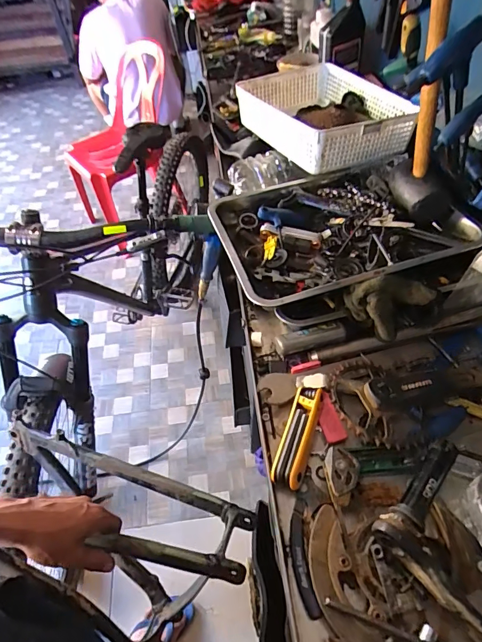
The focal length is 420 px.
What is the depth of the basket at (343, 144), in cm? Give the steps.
Opposite edges: (253, 133), (408, 99)
Physical span: about 33.0 cm
Span in pixels = sqrt((408 - 253)^2 + (133 - 99)^2) = 159 px
Depth = focal length * physical span / span in pixels = 420 * 33.0 / 159 = 87.2 cm
